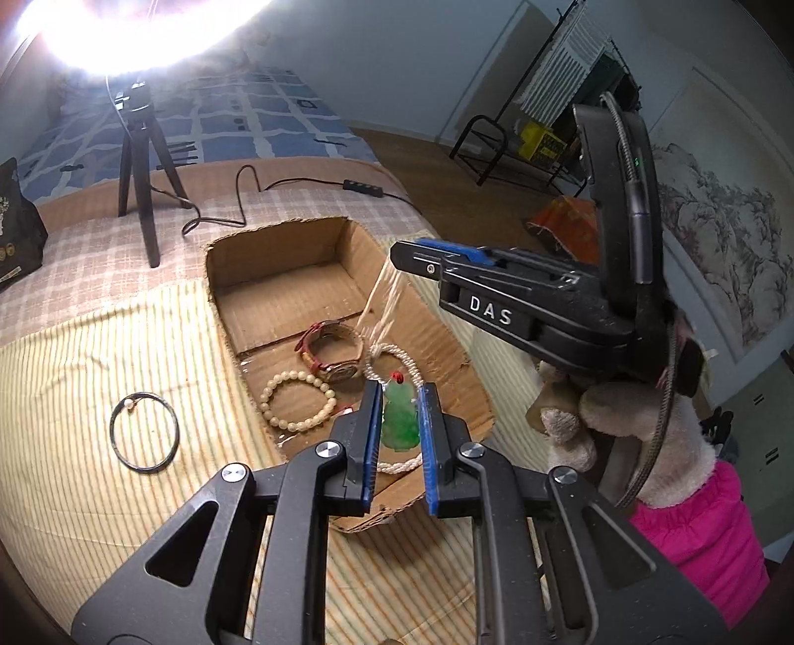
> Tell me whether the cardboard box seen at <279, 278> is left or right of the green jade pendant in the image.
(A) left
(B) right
(A) left
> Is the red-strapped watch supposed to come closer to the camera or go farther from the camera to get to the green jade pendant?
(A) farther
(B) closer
(B) closer
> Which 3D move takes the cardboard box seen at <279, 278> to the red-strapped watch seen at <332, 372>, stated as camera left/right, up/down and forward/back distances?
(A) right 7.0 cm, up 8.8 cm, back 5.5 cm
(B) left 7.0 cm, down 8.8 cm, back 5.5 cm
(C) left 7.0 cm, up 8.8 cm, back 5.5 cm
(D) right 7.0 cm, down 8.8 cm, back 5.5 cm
(D) right 7.0 cm, down 8.8 cm, back 5.5 cm
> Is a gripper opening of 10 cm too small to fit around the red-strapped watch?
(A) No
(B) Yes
(A) No
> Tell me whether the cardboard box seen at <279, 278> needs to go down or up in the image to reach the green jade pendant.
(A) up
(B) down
(B) down
